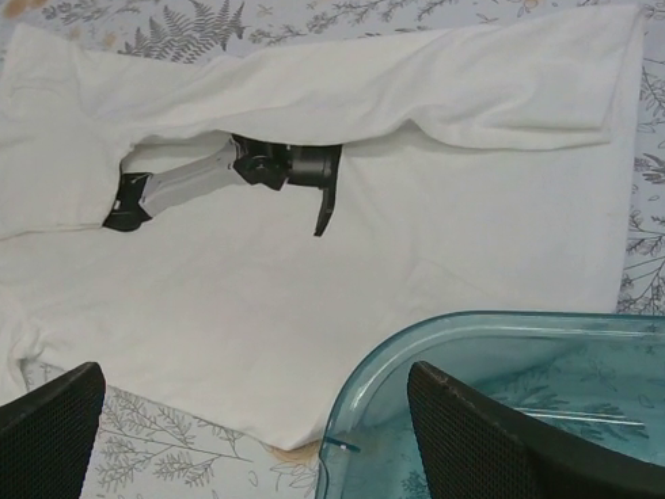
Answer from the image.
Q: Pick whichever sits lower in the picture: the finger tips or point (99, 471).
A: point (99, 471)
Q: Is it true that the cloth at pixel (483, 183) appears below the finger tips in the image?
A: no
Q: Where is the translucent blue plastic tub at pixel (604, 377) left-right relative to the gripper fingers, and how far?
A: right: 20.4 centimeters
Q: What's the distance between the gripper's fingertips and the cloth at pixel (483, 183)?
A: 29.8 centimeters
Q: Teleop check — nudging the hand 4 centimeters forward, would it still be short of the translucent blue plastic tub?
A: yes
